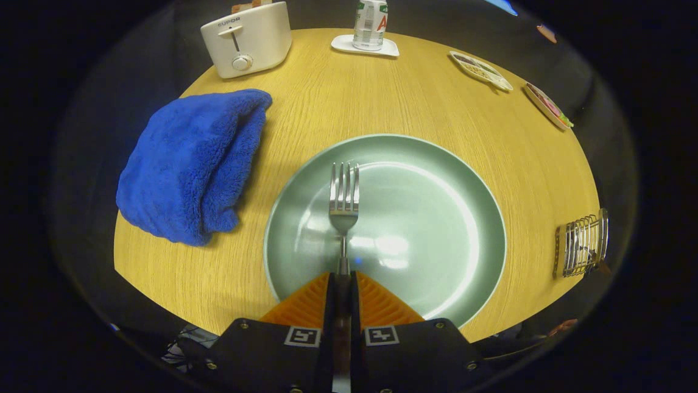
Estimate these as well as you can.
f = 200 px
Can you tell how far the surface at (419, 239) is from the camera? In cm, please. In camera coordinates, the surface at (419, 239) has a depth of 15.6 centimeters.
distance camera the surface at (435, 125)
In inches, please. From where the picture was taken, the surface at (435, 125) is about 8.6 inches away.
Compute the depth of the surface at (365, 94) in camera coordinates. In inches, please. Measured from the camera, the surface at (365, 94) is 9.1 inches away.
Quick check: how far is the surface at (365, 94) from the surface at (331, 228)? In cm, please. A straight line from the surface at (365, 94) to the surface at (331, 228) would be 20.2 centimeters long.
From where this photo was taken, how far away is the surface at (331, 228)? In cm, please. In this image, the depth of the surface at (331, 228) is roughly 15.5 centimeters.
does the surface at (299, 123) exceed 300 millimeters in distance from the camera No
